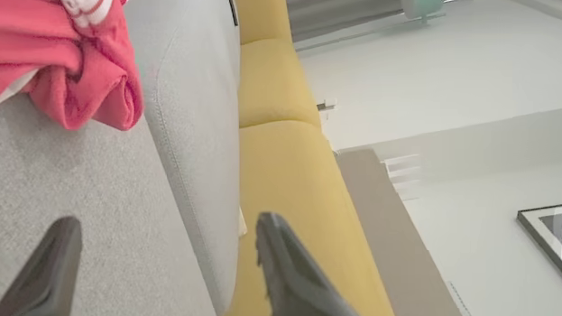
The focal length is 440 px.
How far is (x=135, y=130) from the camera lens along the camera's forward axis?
379 mm

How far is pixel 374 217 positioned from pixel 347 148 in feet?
1.73

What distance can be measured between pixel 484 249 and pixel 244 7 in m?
1.91

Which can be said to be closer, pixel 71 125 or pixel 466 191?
pixel 71 125

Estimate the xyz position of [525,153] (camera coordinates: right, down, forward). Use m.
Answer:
(1.078, -0.010, 2.305)

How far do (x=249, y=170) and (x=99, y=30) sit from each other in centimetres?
134.1

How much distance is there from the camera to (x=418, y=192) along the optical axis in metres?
2.29

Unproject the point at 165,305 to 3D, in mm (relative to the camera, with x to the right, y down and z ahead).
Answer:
(-92, 121, 344)

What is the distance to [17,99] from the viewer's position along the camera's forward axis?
7.71 inches

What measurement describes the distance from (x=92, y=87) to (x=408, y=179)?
2.17 meters

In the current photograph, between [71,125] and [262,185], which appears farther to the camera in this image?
[262,185]

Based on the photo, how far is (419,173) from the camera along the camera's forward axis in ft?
7.43

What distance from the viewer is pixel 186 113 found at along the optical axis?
0.73 meters

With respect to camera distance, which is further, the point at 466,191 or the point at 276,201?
the point at 466,191

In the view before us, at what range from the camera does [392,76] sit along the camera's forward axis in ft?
9.43

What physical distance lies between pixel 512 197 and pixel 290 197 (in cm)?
125.1

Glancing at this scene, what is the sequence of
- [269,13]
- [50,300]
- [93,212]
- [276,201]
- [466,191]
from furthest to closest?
[269,13] → [466,191] → [276,201] → [93,212] → [50,300]

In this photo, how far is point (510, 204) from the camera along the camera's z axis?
2.14 metres

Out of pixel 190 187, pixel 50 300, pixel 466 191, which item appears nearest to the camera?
pixel 50 300

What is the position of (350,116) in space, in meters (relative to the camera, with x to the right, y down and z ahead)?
(0.348, -0.216, 2.505)

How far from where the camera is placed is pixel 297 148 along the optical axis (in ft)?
5.38

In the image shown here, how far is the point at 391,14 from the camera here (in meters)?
3.98

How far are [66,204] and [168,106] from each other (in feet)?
1.57
